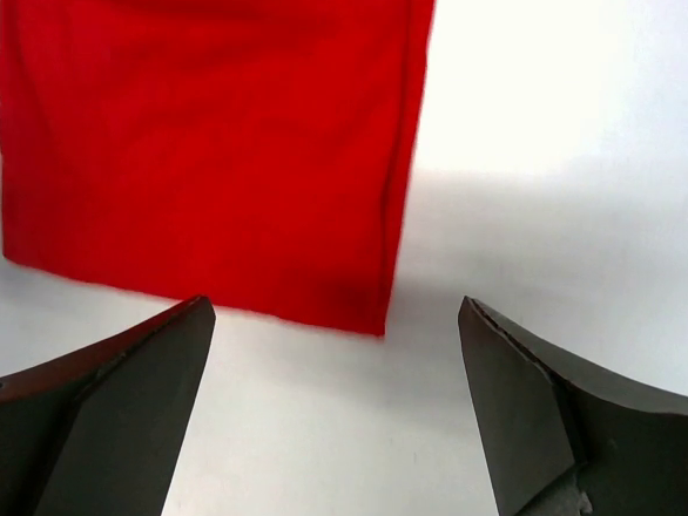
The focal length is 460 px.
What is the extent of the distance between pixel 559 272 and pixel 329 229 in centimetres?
12.1

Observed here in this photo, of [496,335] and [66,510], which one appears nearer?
[66,510]

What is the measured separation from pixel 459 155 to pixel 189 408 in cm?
17.1

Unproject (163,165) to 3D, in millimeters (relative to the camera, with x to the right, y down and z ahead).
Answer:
(-104, -53, 267)

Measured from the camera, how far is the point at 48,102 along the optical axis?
277 mm

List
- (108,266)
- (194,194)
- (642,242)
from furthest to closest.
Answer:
(108,266)
(194,194)
(642,242)

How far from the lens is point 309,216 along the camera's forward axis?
0.252m

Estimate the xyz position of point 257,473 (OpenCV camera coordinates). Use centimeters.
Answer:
(-5.7, 14.2, 30.4)

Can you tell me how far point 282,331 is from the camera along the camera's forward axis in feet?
0.905

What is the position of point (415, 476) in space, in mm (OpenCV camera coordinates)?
(43, 132, 276)

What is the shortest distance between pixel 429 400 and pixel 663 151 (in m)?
0.174

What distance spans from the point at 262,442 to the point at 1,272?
214 mm

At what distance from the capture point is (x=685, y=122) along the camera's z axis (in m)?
0.203

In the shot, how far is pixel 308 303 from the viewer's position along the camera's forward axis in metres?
0.264

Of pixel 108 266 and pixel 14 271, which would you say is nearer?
pixel 108 266

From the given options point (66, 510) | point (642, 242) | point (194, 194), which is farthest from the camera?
point (194, 194)

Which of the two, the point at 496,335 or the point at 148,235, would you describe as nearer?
the point at 496,335

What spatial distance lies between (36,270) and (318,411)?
0.211m

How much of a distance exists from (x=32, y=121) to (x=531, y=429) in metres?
0.321

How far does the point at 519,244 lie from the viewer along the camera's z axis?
0.762 ft

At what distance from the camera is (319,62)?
9.16 inches

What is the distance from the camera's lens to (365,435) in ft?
0.912

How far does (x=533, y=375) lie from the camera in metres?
0.089
